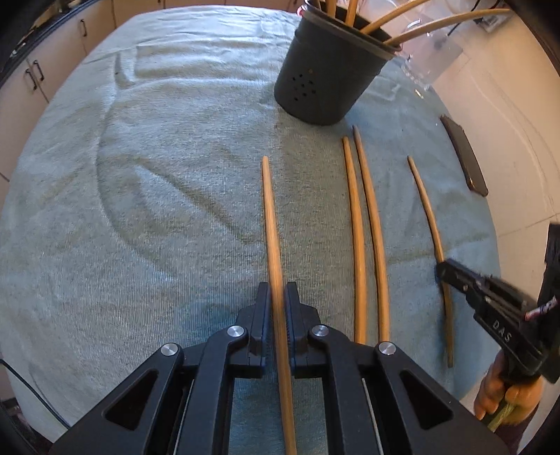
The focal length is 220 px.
Question: Please report the distance between the lens and the pale green towel at (158,175).
Options: 21 cm | 13 cm
Answer: 13 cm

Question: Kindly provide the distance between the pale green towel at (158,175) and the dark perforated holder at (326,81).
Options: 14 cm | 25 cm
Answer: 14 cm

Question: From where the camera sits, does the surface at (304,335) lie nearer than the surface at (431,252)?
Options: No | Yes
Answer: Yes

Question: Along the camera's viewing axis, how much farther is the surface at (218,119) than the surface at (194,292)?
Options: 6 cm | 3 cm
Answer: 3 cm

